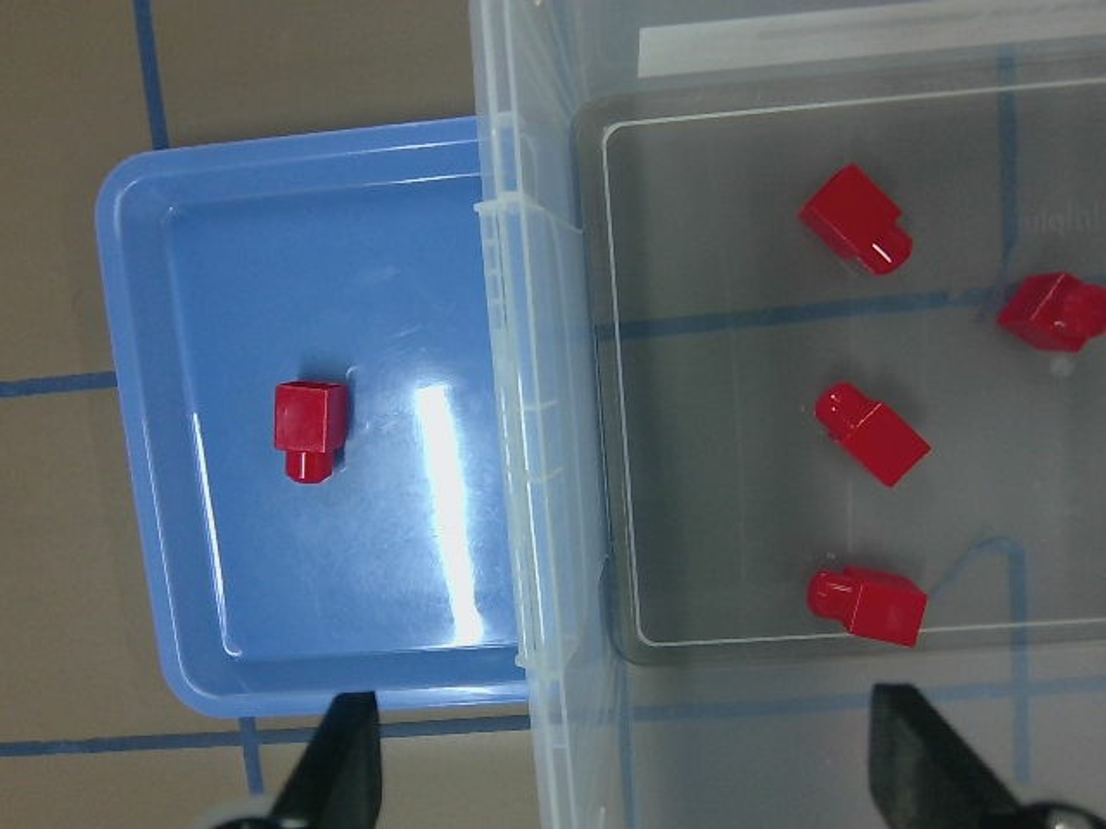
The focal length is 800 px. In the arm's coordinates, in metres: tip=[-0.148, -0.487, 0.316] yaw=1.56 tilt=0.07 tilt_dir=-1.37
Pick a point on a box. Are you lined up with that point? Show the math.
Box: at (674, 320)
Spot straight below the gripper: (616, 449)
Gap right in the image ≈ 0.034 m
Gap up in the image ≈ 0.076 m
Image right, in the arm's axes = (cos(yaw), sin(yaw)) = (cos(1.56), sin(1.56)) = (0.011, 1.000)
Image up, in the arm's axes = (-sin(yaw), cos(yaw)) = (-1.000, 0.011)
Move = gap right × image right + gap up × image up = 0.034 × (0.011, 1.000) + 0.076 × (-1.000, 0.011) = (-0.076, 0.035) m
Goal = tip + move = (-0.148, -0.487) + (-0.076, 0.035) = (-0.224, -0.452) m
Length of the move = √((-0.076)² + 0.035²) = 0.084 m
Lined up (within 0.02 m)? 0.084 ≥ 0.02, so no
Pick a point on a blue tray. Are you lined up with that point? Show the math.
Blue tray: at (305, 258)
Spot straight below the gripper: (616, 449)
Gap right in the image ≈ -0.184 m
Gap up in the image ≈ 0.116 m
Image right, in the arm's axes = (cos(yaw), sin(yaw)) = (cos(1.56), sin(1.56)) = (0.011, 1.000)
Image up, in the arm's axes = (-sin(yaw), cos(yaw)) = (-1.000, 0.011)
Move = gap right × image right + gap up × image up = -0.184 × (0.011, 1.000) + 0.116 × (-1.000, 0.011) = (-0.118, -0.183) m
Goal = tip + move = (-0.148, -0.487) + (-0.118, -0.183) = (-0.266, -0.670) m
Length of the move = √((-0.118)² + (-0.183)²) = 0.218 m
Lined up (within 0.02 m)? 0.218 ≥ 0.02, so no
